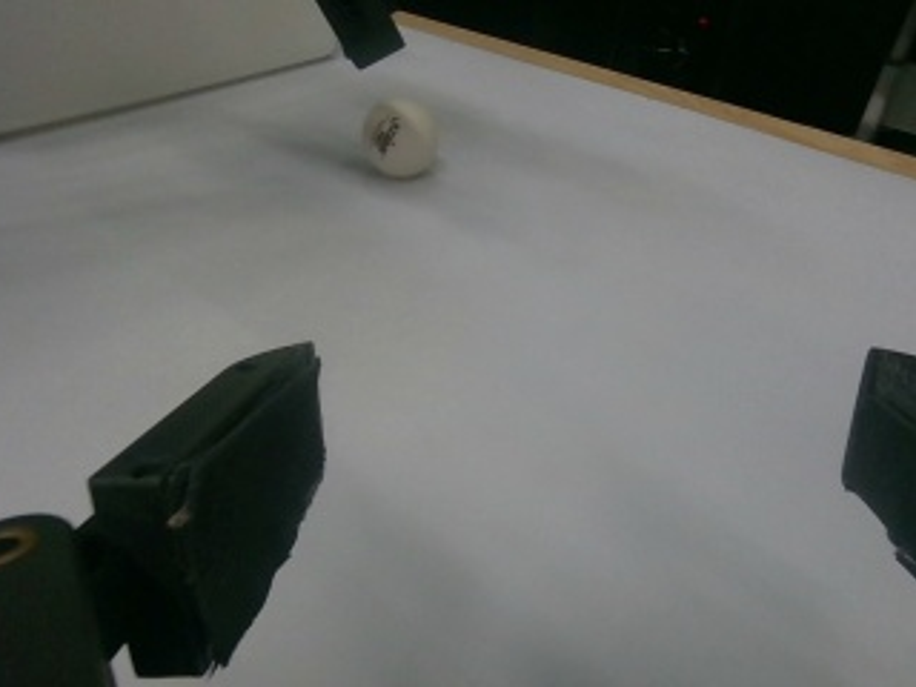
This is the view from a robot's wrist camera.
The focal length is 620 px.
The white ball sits 31.2cm from the camera.
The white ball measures 3.6cm across.
